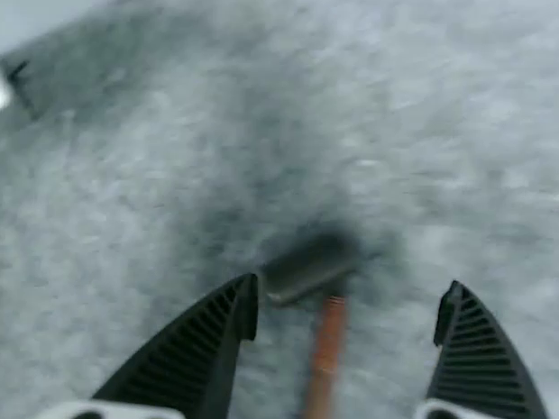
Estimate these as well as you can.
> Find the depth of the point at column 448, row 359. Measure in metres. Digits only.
0.088
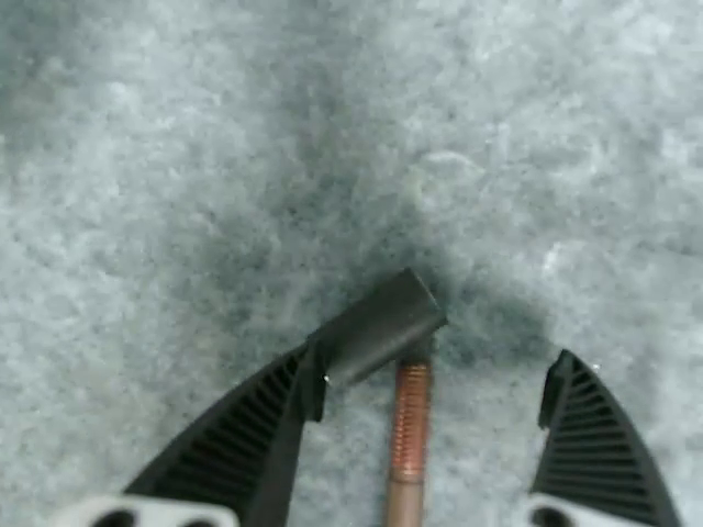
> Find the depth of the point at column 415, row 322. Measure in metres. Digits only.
0.122
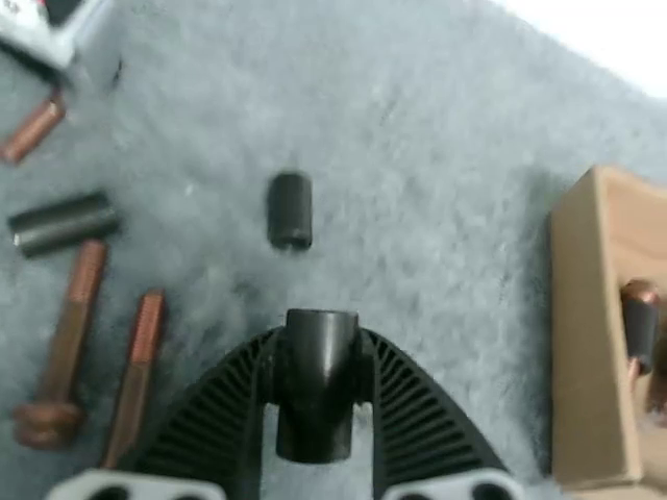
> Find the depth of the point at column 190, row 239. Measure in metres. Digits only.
0.194
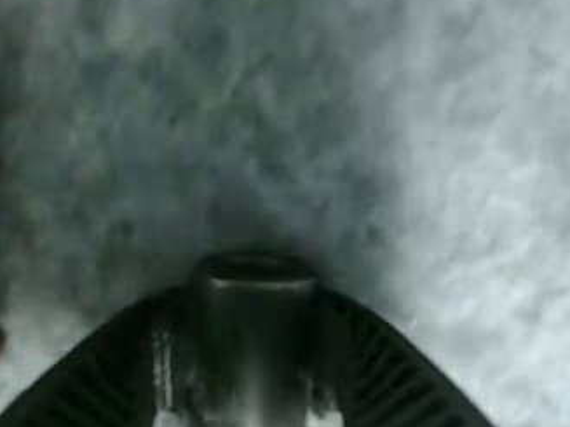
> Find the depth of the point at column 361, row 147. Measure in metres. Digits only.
0.111
